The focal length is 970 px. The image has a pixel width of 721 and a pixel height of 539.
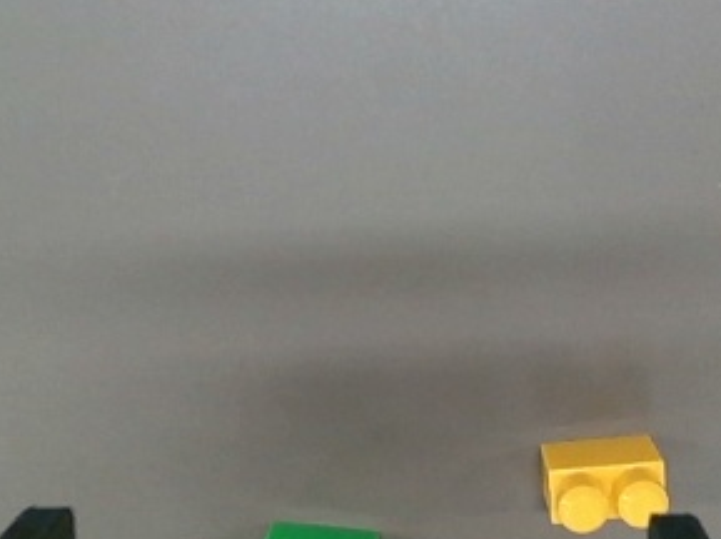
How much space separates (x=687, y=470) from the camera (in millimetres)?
556

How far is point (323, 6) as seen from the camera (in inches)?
20.09

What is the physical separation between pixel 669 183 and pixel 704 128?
0.035 metres

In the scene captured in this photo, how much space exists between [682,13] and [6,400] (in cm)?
43.5

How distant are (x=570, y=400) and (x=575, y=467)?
0.141 feet

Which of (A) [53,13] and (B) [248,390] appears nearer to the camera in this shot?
(A) [53,13]

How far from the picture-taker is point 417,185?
1.734 feet

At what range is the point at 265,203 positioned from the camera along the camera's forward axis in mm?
537

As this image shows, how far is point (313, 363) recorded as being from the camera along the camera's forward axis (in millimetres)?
556

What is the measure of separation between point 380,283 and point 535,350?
95 millimetres

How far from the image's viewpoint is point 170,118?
0.529m

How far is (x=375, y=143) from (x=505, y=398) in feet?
0.530

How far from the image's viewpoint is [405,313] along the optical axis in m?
0.545

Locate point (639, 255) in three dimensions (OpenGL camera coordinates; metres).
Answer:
(0.155, 0.008, -0.529)

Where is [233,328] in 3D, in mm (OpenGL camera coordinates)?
(-70, -32, -554)

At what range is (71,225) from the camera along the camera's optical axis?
0.547m

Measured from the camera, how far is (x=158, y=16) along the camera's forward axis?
0.517 meters

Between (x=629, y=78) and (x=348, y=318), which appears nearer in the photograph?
(x=629, y=78)

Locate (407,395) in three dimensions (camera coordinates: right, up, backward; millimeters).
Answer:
(28, -70, -556)

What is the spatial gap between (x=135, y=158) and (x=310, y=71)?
0.108 meters

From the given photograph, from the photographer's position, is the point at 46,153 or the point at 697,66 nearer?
the point at 697,66
